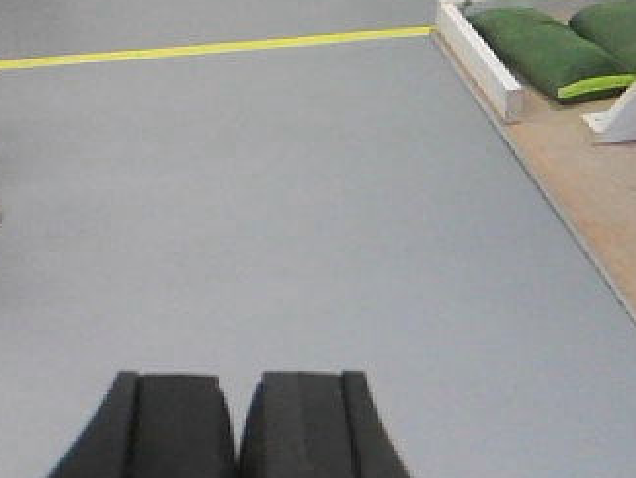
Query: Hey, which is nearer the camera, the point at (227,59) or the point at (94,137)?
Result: The point at (94,137).
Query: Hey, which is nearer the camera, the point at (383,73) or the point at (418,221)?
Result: The point at (418,221).
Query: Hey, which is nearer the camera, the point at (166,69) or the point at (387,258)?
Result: The point at (387,258).
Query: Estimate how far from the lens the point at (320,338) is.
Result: 151 cm.
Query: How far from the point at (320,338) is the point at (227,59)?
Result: 109 cm.
